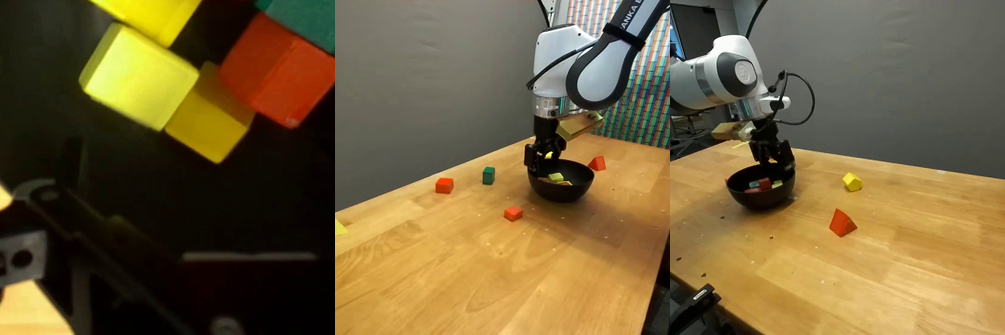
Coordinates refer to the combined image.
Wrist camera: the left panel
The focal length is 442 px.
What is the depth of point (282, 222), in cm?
16.7
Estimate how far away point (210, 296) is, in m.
0.074
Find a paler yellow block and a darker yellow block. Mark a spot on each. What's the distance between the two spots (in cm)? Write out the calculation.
Paler yellow block: at (139, 76), depth: about 16.6 cm
Darker yellow block: at (210, 120), depth: about 17.3 cm
Offset in the image plane: about 3.3 cm
Depth offset = 17.3 - 16.6 = 0.7 cm
Total distance = sqrt(offset in the image plane^2 + depth offset^2) = sqrt(3.3^2 + 0.7^2) = 3.4 cm
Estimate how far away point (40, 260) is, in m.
0.116
